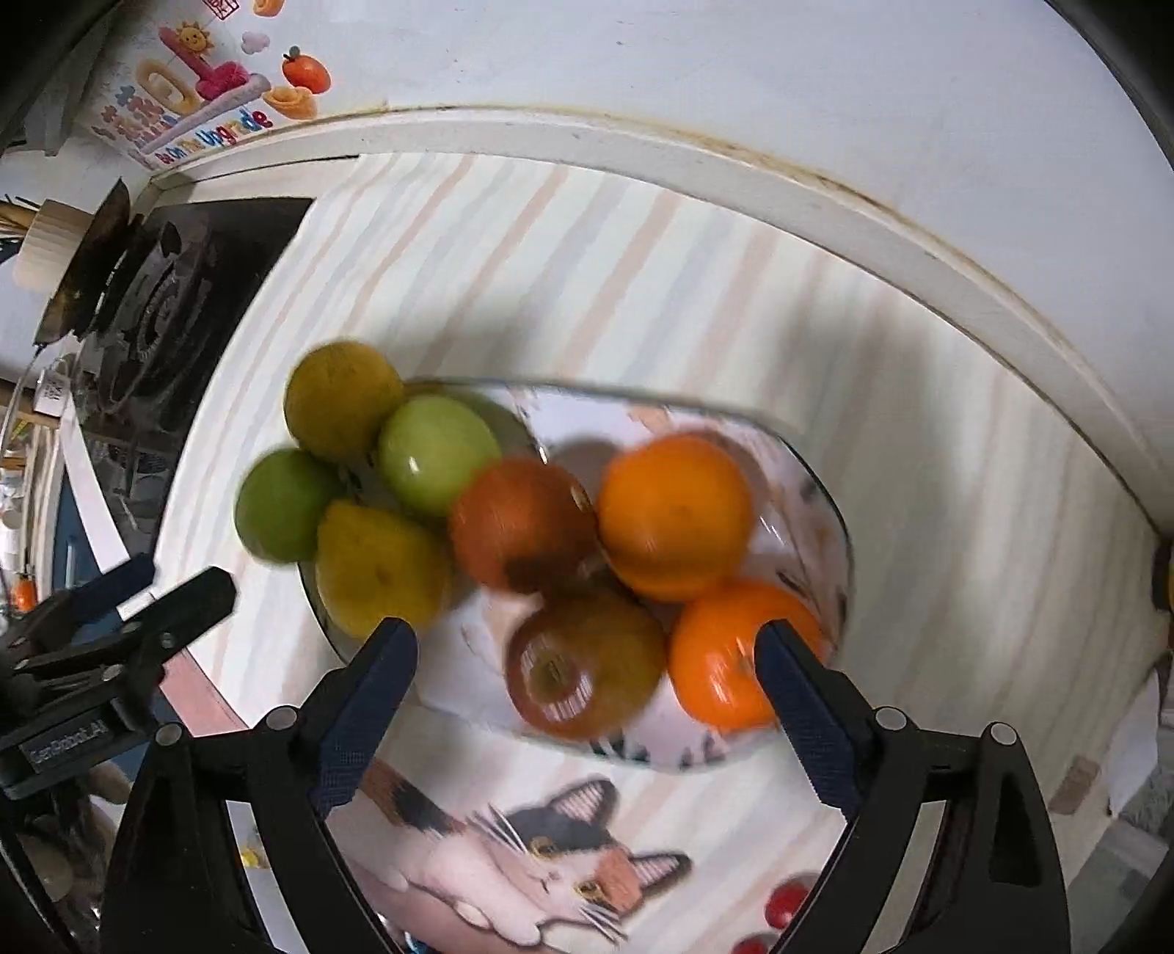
> After turning the printed photo 180 degrees, which side of the yellow fruit located at (344,389) is the brownish fruit located at (523,525) on, left or right?
1. left 2. right
1
> Does a leftward nudge carry the yellow fruit located at (344,389) toward the centre or away from the centre of the image?
1. away from the centre 2. toward the centre
1
